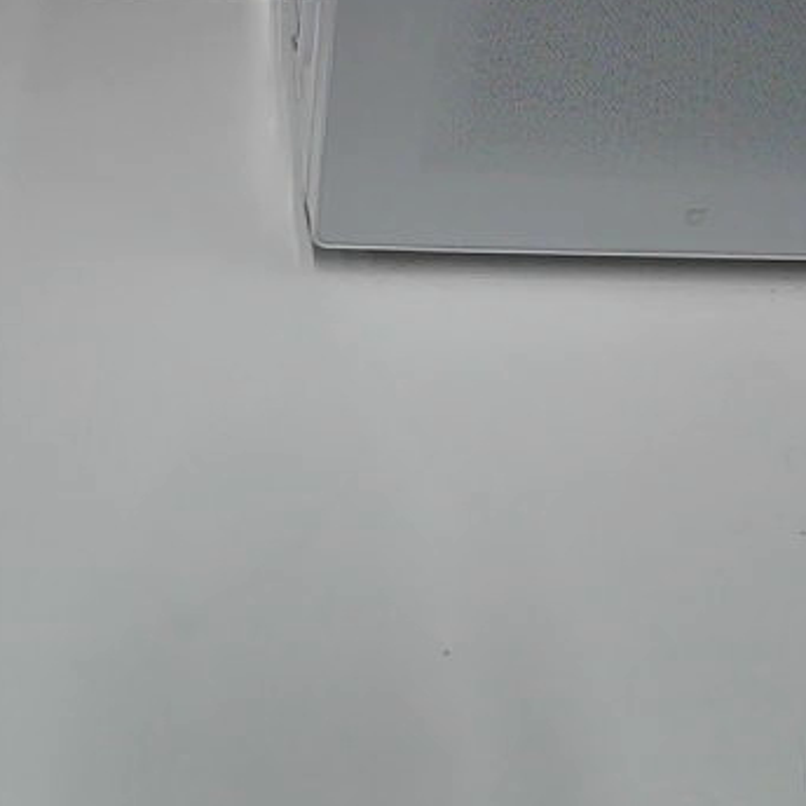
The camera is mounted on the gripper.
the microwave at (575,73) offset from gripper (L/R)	Right 0.094 meters.
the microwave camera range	0.464 meters.
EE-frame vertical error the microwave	Up 0.031 meters.
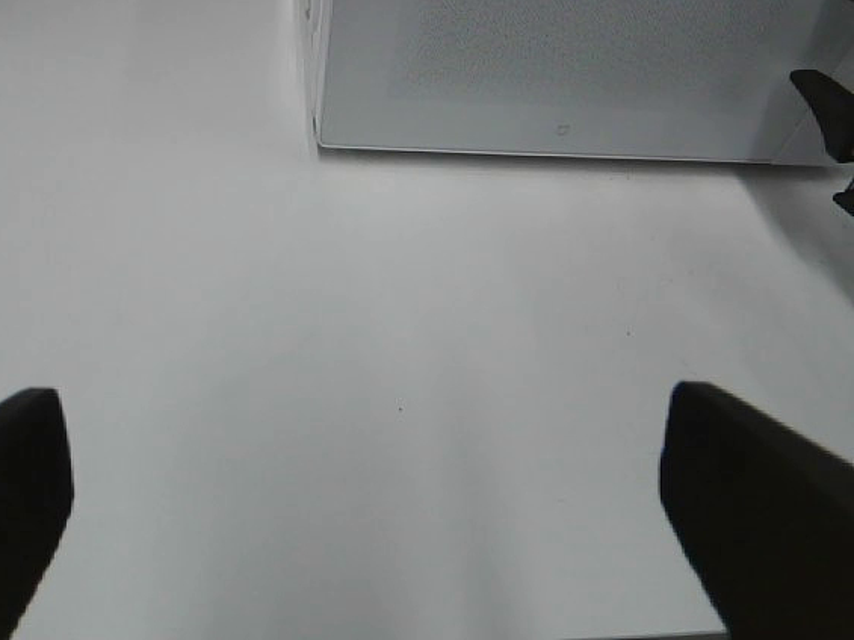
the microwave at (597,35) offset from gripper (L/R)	Right 0.151 meters.
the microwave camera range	0.475 meters.
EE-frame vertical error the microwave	Up 0.027 meters.
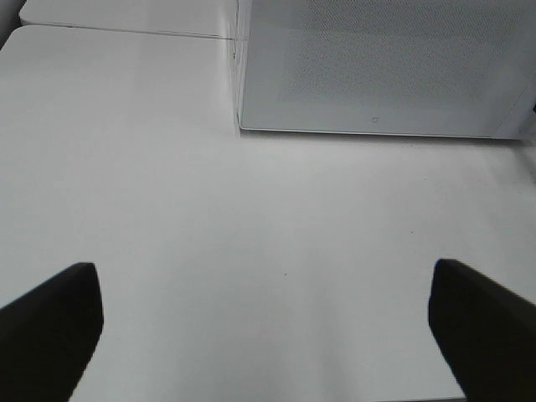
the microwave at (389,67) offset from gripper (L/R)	Right 0.146 meters.
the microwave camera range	0.474 meters.
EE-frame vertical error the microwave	Up 0.027 meters.
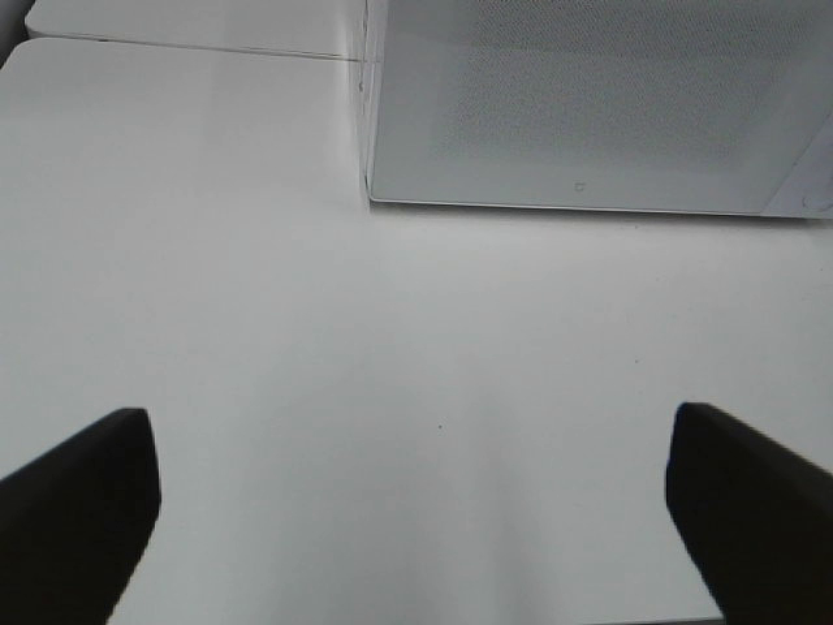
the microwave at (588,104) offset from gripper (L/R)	Right 0.134 meters.
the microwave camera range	0.474 meters.
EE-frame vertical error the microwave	Up 0.027 meters.
